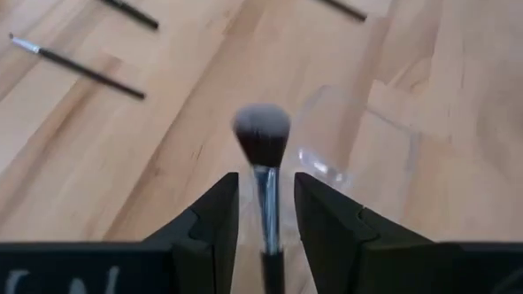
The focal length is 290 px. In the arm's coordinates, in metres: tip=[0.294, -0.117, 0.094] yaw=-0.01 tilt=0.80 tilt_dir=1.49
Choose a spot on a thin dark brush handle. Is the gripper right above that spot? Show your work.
Thin dark brush handle: at (46, 53)
Going straight down, the gripper lands at: (246, 225)
Gap right in the image ≈ -0.173 m
Gap up in the image ≈ 0.141 m
Image right, in the arm's axes = (cos(yaw), sin(yaw)) = (cos(-0.01), sin(-0.01)) = (1.000, -0.010)
Image up, in the arm's axes = (-sin(yaw), cos(yaw)) = (0.010, 1.000)
Move = gap right * image right + gap up * image up = -0.173 * (1.000, -0.010) + 0.141 * (0.010, 1.000) = (-0.172, 0.143) m
Target = tip + move = (0.294, -0.117) + (-0.172, 0.143) = (0.122, 0.026) m
Length of the move = sqrt((-0.172)^2 + 0.143^2) = 0.224 m
Lined up (within 0.02 m)? 0.224 >= 0.02, so no
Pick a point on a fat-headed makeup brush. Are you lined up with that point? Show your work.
Fat-headed makeup brush: at (114, 1)
Going straight down, the gripper lands at: (246, 225)
Gap right in the image ≈ -0.127 m
Gap up in the image ≈ 0.205 m
Image right, in the arm's axes = (cos(yaw), sin(yaw)) = (cos(-0.01), sin(-0.01)) = (1.000, -0.010)
Image up, in the arm's axes = (-sin(yaw), cos(yaw)) = (0.010, 1.000)
Move = gap right * image right + gap up * image up = -0.127 * (1.000, -0.010) + 0.205 * (0.010, 1.000) = (-0.125, 0.206) m
Target = tip + move = (0.294, -0.117) + (-0.125, 0.206) = (0.169, 0.089) m
Length of the move = sqrt((-0.125)^2 + 0.206^2) = 0.241 m
Lined up (within 0.02 m)? 0.241 >= 0.02, so no
